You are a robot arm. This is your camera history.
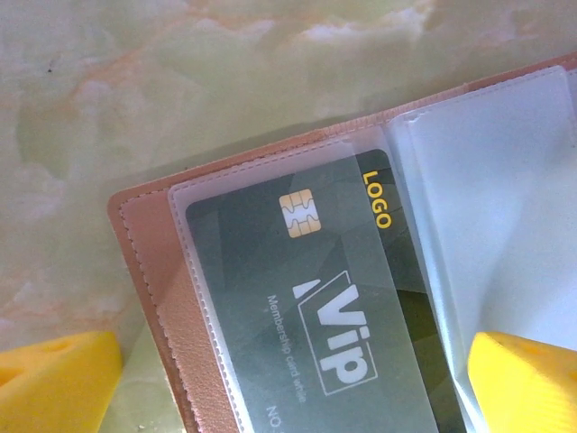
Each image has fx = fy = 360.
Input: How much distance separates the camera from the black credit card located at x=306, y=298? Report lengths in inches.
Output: 3.6 inches
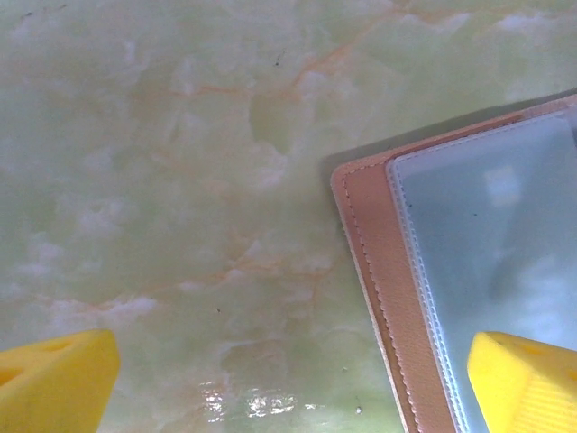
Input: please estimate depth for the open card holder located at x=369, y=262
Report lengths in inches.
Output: 4.2 inches
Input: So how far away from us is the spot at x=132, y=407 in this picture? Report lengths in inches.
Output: 4.5 inches
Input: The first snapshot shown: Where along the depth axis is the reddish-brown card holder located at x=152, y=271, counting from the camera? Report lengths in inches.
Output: 3.6 inches
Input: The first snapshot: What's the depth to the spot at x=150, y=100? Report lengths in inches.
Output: 3.8 inches
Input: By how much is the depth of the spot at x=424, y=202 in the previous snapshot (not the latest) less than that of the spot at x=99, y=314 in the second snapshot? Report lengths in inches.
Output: 0.8 inches
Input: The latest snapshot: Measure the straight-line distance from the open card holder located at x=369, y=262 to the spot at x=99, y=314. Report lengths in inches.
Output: 3.5 inches
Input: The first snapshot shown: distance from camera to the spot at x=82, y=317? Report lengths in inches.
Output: 3.7 inches
